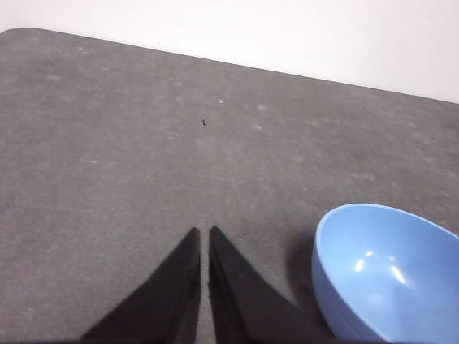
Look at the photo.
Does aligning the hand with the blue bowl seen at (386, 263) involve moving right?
yes
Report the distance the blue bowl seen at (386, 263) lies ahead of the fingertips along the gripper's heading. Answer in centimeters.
roughly 13.9 cm
